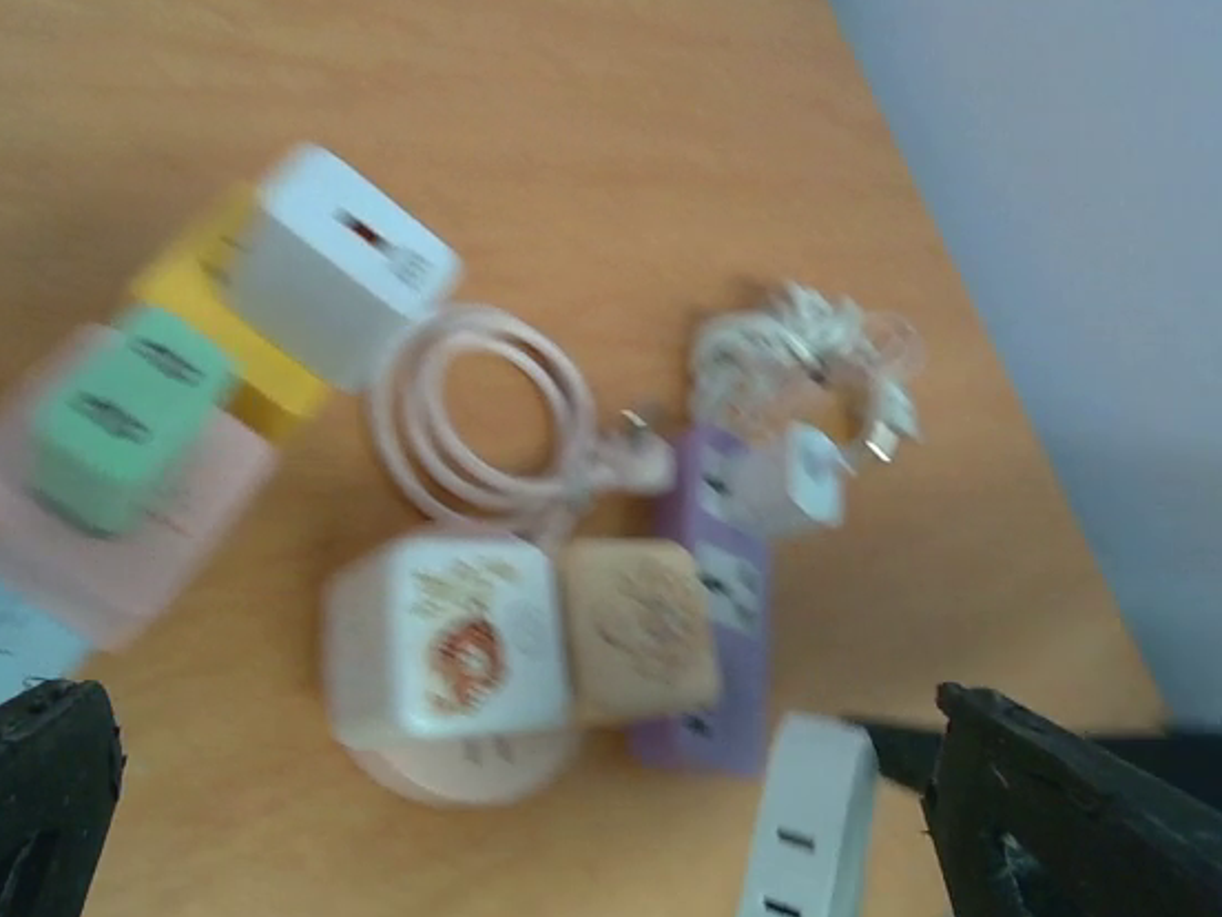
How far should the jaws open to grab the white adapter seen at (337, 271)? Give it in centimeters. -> 4.7 centimeters
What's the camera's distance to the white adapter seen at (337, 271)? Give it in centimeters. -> It's roughly 21.8 centimeters from the lens.
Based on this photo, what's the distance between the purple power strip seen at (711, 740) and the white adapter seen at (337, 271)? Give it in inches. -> roughly 9.8 inches
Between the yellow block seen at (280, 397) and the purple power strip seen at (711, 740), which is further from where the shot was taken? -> The purple power strip is the farther one.
